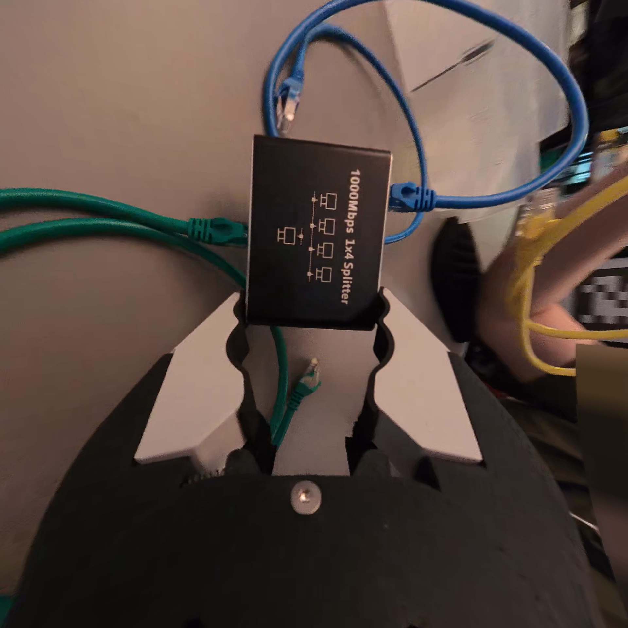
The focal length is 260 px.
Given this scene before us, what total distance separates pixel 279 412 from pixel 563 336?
29.6 cm

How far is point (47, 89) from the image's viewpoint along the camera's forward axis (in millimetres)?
101

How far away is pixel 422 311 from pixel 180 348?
30.0 centimetres

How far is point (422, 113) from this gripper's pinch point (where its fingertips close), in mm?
259

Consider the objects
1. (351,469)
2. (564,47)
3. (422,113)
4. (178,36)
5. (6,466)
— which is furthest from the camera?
(564,47)

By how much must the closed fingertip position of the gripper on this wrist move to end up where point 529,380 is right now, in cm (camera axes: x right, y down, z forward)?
(32.0, 11.3, 23.8)

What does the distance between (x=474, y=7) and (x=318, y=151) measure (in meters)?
0.146

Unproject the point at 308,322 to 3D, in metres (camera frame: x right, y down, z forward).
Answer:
(-0.002, 0.004, 0.121)

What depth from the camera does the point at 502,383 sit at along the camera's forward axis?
44.3 cm

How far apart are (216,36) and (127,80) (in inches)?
2.40

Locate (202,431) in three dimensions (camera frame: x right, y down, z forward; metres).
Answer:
(-0.028, 0.029, 0.066)

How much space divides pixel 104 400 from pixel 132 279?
0.182 ft

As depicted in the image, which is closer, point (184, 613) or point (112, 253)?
point (184, 613)

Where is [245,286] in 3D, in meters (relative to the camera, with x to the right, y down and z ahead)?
(-0.040, -0.016, 0.154)

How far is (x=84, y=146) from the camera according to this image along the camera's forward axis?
0.109 m

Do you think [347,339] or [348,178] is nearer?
[348,178]

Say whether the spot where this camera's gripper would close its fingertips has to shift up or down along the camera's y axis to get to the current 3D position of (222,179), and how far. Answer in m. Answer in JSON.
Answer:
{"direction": "up", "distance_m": 0.062}

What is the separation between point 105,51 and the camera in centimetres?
11.2

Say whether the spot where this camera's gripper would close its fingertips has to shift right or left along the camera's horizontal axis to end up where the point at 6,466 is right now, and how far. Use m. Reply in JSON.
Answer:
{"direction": "left", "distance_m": 0.115}

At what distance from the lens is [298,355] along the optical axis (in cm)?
19.5

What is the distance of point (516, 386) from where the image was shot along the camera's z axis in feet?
1.376

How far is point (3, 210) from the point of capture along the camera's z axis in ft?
0.312

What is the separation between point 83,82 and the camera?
10.8 centimetres

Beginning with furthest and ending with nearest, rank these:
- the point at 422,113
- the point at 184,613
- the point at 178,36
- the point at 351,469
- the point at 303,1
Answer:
the point at 422,113 > the point at 351,469 > the point at 303,1 > the point at 178,36 > the point at 184,613

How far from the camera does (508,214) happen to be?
23.04 inches

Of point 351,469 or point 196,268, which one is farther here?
point 351,469

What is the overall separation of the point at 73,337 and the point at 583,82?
2170mm
